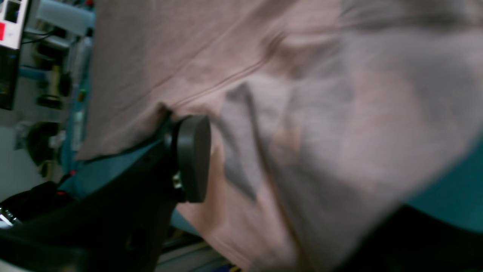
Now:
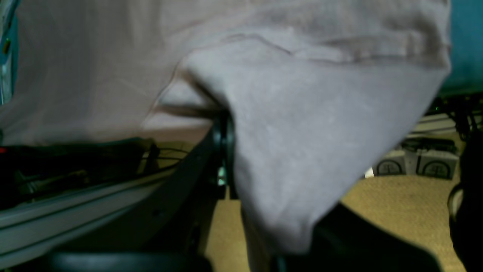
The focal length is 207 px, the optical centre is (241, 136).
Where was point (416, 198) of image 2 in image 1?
out of view
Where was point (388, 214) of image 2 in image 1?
out of view
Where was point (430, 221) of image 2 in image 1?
out of view
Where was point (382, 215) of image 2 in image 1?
out of view
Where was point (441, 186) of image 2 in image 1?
out of view
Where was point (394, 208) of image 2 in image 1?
out of view
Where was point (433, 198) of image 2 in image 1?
out of view
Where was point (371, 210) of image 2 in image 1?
out of view
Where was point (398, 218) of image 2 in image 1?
out of view
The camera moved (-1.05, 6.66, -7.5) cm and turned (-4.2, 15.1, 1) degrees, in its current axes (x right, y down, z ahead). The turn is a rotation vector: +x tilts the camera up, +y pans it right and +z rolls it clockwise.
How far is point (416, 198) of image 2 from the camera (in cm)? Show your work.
Match in image 1: out of view, so can't triangulate
Depth by eye ≈ 71.1 cm
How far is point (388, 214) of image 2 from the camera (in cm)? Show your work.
Match in image 1: out of view, so can't triangulate
Depth by eye ≈ 75.5 cm
